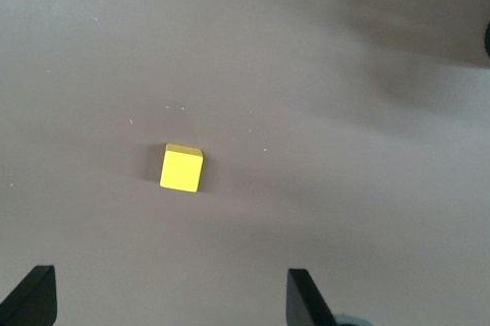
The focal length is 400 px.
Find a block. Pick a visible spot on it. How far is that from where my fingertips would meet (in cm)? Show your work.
Where the fingertips would meet: pixel (175, 278), depth ≈ 16.4 cm
Block: pixel (183, 161), depth ≈ 51.7 cm
Ahead = object depth − fingertip depth = 51.7 − 16.4 = 35.3 cm
Right of the fingertips ≈ -1.2 cm
Down from the fingertips ≈ -2.5 cm
Distance = √(ahead² + right² + down²) = √(35.3² + (-1.2)² + (-2.5)²) = 35.4 cm
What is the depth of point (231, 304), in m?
0.613
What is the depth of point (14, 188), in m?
0.560
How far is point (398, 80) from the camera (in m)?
0.560
